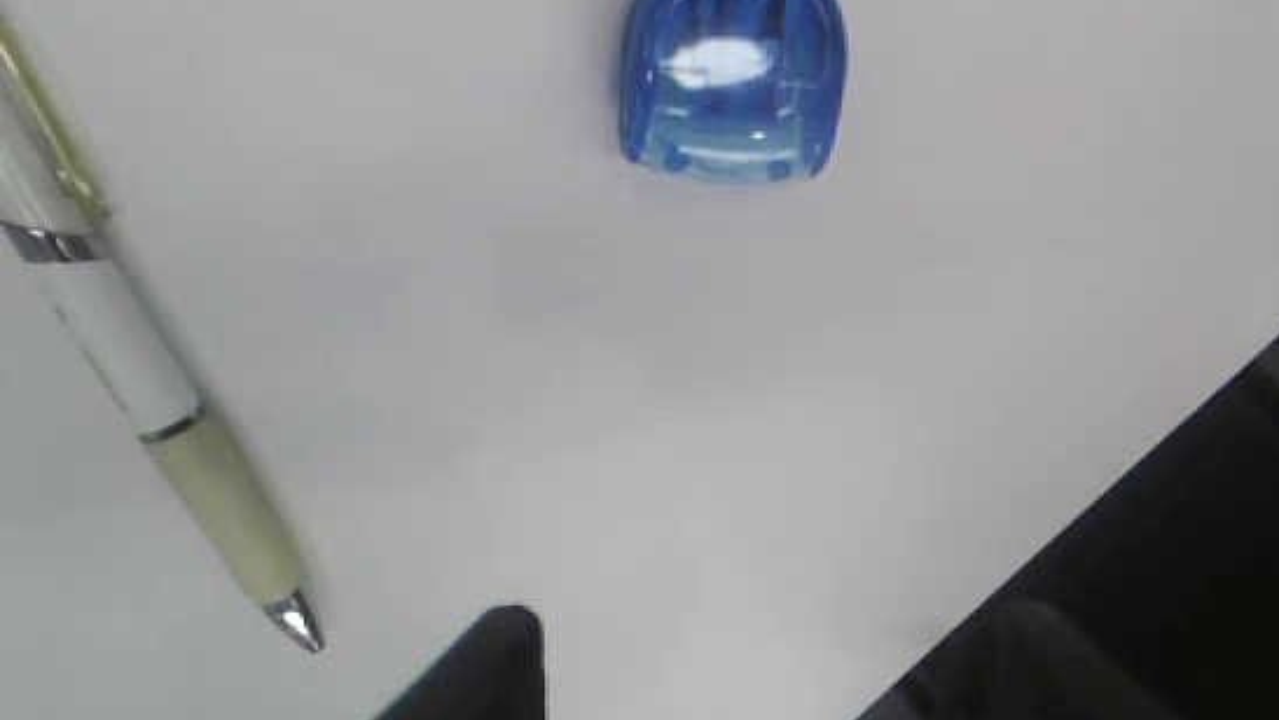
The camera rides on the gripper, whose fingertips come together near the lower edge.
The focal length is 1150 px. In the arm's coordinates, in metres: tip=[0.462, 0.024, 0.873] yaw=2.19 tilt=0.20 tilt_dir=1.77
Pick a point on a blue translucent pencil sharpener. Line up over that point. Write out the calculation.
Blue translucent pencil sharpener: pixel (735, 40)
Going straight down, the gripper lands at: (659, 309)
Gap right in the picture ≈ 0.012 m
Gap up in the picture ≈ 0.052 m
Picture right, in the arm's axes = (cos(yaw), sin(yaw)) = (cos(2.19), sin(2.19)) = (-0.580, 0.814)
Picture up, in the arm's axes = (-sin(yaw), cos(yaw)) = (-0.814, -0.580)
Move = gap right · picture right + gap up · picture up = 0.012 · (-0.580, 0.814) + 0.052 · (-0.814, -0.580) = (-0.049, -0.020) m
New position = tip + move = (0.462, 0.024) + (-0.049, -0.020) = (0.413, 0.004) m
Distance to move = √((-0.049)² + (-0.020)²) = 0.053 m
Lined up before the move (within 0.02 m)? 0.053 ≥ 0.02, so no
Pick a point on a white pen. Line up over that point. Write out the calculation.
White pen: pixel (50, 227)
Going straight down, the gripper lands at: (659, 309)
Gap right in the picture ≈ -0.096 m
Gap up in the picture ≈ 0.024 m
Picture right, in the arm's axes = (cos(yaw), sin(yaw)) = (cos(2.19), sin(2.19)) = (-0.580, 0.814)
Picture up, in the arm's axes = (-sin(yaw), cos(yaw)) = (-0.814, -0.580)
Move = gap right · picture right + gap up · picture up = -0.096 · (-0.580, 0.814) + 0.024 · (-0.814, -0.580) = (0.036, -0.092) m
New position = tip + move = (0.462, 0.024) + (0.036, -0.092) = (0.498, -0.068) m
Distance to move = √(0.036² + (-0.092)²) = 0.099 m
Lined up before the move (within 0.02 m)? 0.099 ≥ 0.02, so no
